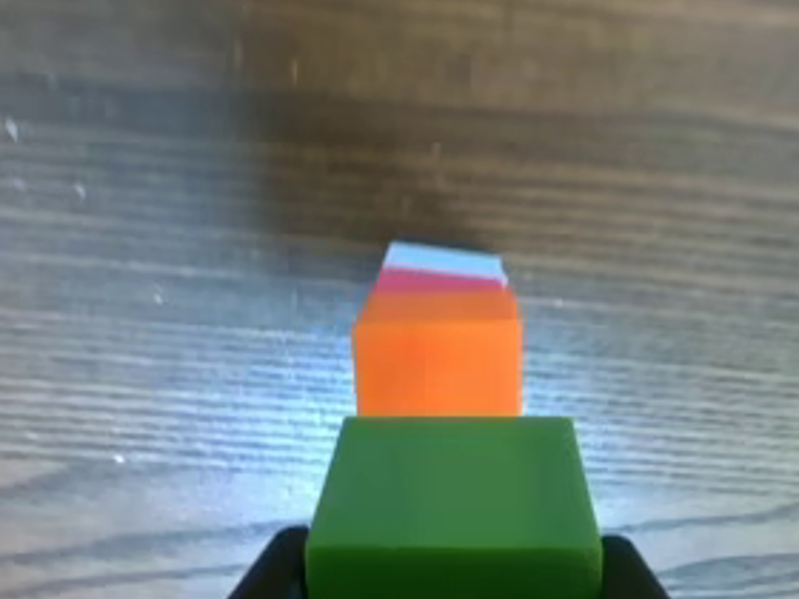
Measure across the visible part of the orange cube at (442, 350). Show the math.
Physical span ~ 2.5 cm
Opposite edges: (355, 350), (520, 350)
Span in the image = 520 - 355 = 165 px
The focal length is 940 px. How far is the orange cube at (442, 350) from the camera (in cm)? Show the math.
Distance = focal length * physical span / span in the image = 940 * 2.5 / 165 = 14.2 cm
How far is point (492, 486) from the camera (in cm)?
8.9
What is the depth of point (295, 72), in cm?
20.8
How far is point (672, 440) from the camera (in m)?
0.228
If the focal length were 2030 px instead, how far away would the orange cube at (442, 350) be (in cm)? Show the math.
Distance = focal length * physical span / span in the image = 2030 * 2.5 / 165 = 30.8 cm
